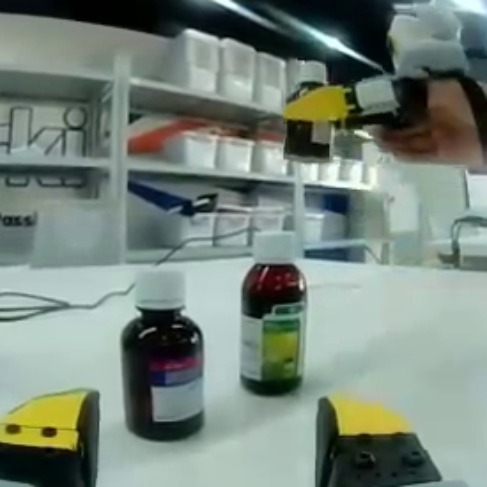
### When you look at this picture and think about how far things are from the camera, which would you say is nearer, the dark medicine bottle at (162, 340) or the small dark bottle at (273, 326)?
The dark medicine bottle is closer.

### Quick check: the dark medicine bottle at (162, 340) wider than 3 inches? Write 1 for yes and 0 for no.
0

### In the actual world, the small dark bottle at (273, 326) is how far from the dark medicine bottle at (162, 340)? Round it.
The distance is about 4 inches.

